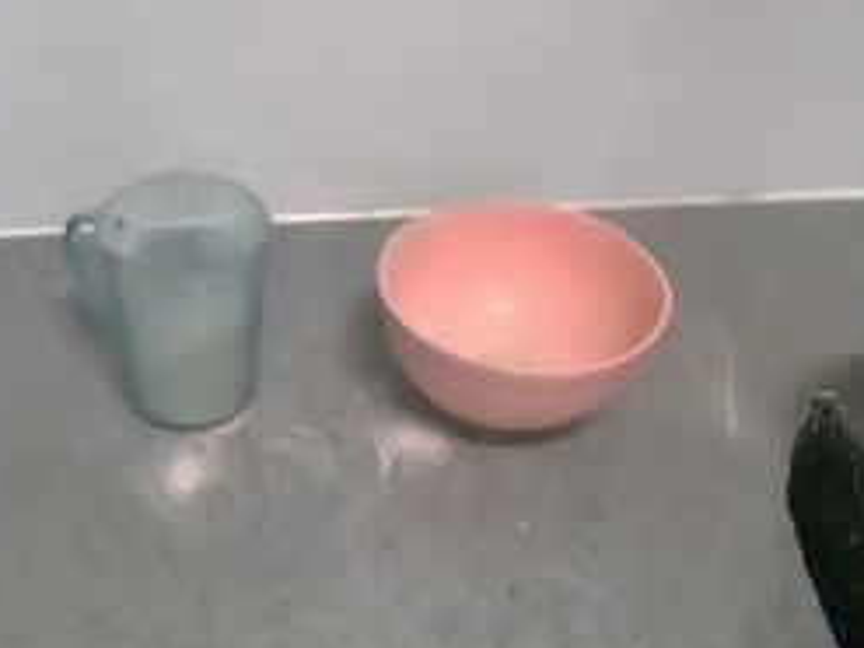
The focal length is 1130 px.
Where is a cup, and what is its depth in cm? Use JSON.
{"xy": [169, 246], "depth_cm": 56.6}
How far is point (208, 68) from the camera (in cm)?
66.1
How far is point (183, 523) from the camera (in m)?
0.548
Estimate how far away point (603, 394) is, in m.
0.546
